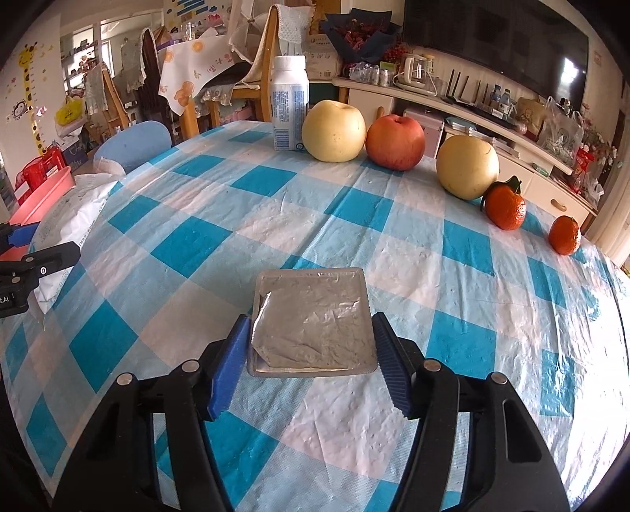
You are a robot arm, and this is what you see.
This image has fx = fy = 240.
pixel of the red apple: (396, 141)
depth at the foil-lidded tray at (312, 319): 11.6 centimetres
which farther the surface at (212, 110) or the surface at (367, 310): the surface at (212, 110)
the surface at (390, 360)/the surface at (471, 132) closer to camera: the surface at (390, 360)
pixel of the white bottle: (290, 102)
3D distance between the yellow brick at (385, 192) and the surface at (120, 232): not found
